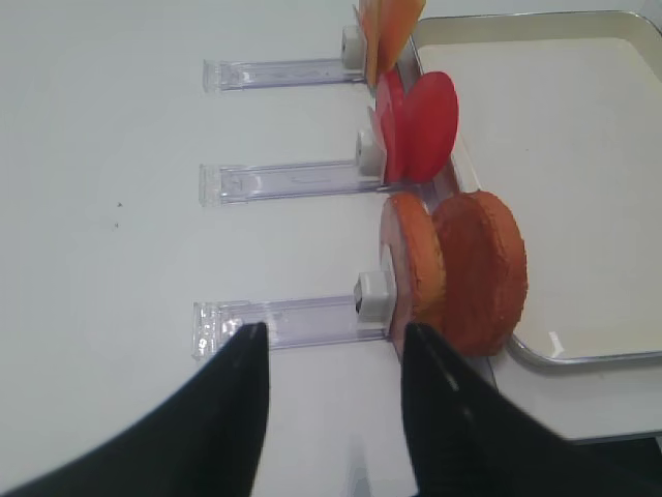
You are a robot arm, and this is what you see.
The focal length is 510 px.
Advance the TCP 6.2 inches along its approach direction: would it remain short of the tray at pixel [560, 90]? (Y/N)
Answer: Y
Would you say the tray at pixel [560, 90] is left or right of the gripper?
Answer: right
